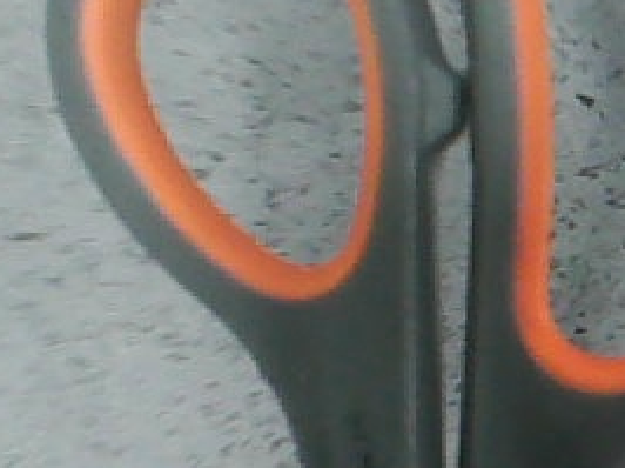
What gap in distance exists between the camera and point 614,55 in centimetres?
21.0

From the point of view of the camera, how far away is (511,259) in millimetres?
114

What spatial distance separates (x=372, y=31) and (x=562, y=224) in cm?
11.0

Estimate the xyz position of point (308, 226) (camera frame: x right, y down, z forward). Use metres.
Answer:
(-0.001, -0.001, 0.240)

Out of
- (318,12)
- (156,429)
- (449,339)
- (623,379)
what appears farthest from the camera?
(156,429)

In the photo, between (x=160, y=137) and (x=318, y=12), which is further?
(x=318, y=12)

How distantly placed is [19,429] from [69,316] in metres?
0.03

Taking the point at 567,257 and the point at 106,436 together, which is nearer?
the point at 567,257

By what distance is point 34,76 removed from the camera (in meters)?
0.26

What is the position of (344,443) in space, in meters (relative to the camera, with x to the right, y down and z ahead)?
(0.003, 0.022, 0.119)

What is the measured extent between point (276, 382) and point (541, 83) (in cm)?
4.2

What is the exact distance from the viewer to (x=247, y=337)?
0.406ft

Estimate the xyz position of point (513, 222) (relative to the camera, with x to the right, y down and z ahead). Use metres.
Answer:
(0.020, -0.001, 0.114)

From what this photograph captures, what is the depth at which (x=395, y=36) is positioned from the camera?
11.5 centimetres

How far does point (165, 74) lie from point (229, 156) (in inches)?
0.88

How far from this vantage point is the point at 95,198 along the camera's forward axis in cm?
26.0

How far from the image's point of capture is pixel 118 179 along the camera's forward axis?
0.12 m

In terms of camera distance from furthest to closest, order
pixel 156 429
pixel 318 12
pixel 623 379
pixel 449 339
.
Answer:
pixel 156 429 > pixel 318 12 > pixel 449 339 > pixel 623 379

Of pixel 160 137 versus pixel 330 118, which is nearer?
pixel 160 137

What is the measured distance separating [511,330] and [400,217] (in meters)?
0.02

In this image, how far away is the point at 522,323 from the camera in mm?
114

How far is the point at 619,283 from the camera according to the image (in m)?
0.21
